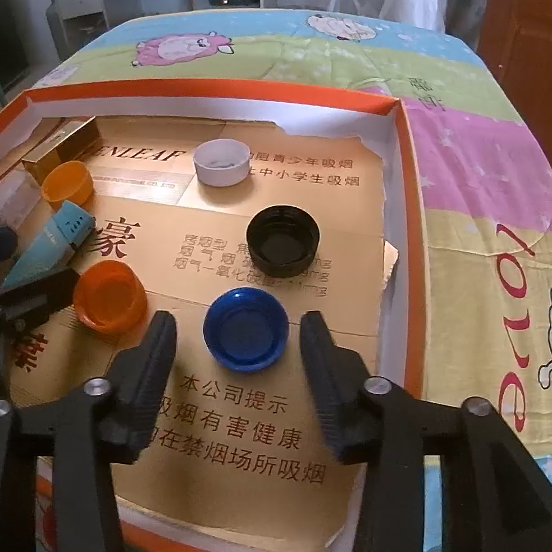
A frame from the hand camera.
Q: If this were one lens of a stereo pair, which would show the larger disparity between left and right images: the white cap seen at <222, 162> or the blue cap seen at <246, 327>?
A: the blue cap
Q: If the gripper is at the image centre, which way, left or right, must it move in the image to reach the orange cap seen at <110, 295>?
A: left
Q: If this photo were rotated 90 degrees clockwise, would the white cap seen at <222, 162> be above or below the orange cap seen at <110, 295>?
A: below
